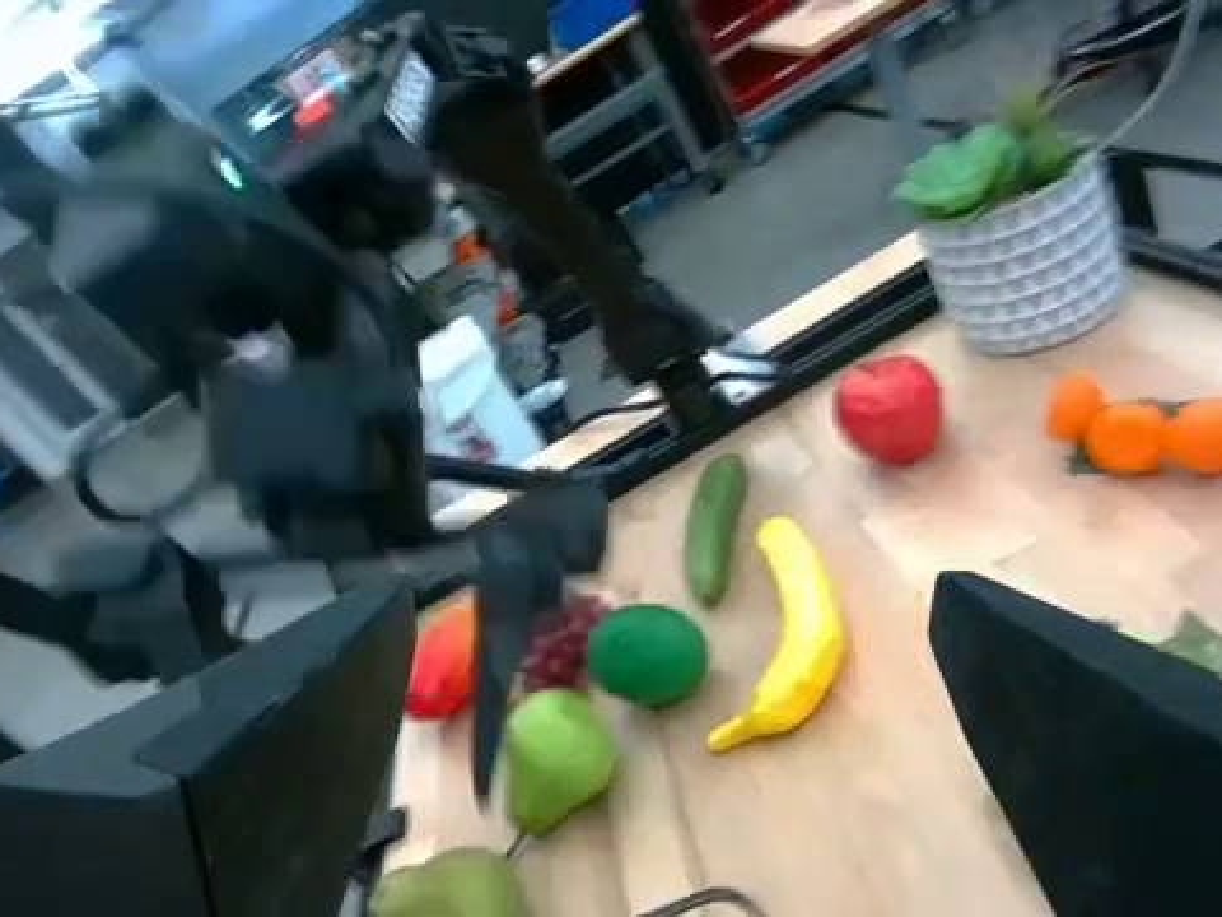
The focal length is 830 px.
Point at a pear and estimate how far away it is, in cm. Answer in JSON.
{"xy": [556, 737], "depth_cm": 51.0}
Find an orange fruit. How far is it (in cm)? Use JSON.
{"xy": [1078, 393], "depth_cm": 51.9}
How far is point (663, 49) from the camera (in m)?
4.033
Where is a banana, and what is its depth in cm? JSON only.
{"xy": [805, 663], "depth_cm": 49.2}
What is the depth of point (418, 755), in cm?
66.4
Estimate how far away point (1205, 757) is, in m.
0.064
